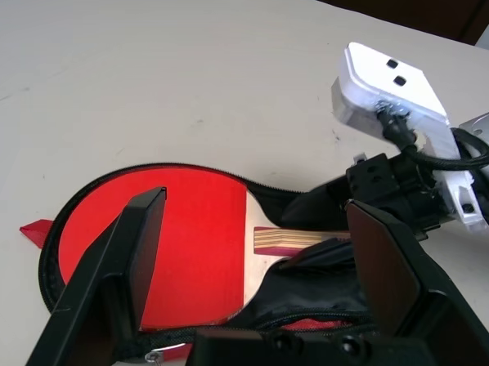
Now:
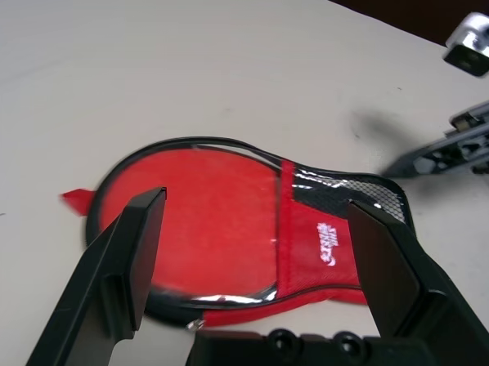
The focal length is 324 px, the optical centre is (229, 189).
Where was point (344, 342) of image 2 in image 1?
on the gripper
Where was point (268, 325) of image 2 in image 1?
hidden
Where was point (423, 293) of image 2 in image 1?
on the gripper
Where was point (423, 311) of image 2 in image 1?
on the gripper
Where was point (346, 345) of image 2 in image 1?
on the gripper
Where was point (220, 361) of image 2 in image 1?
on the gripper
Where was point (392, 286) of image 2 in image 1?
on the gripper
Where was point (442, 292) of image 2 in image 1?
on the gripper
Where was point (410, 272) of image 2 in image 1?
on the gripper
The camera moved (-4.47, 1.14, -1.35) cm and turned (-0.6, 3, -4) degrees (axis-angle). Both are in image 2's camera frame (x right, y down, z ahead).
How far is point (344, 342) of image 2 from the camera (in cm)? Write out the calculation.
Same point in image 1: it moves with the camera, so can't triangulate
Depth by eye ≈ 6.1 cm
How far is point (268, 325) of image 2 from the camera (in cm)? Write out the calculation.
Same point in image 1: hidden, so can't triangulate
Depth by eye ≈ 23.1 cm
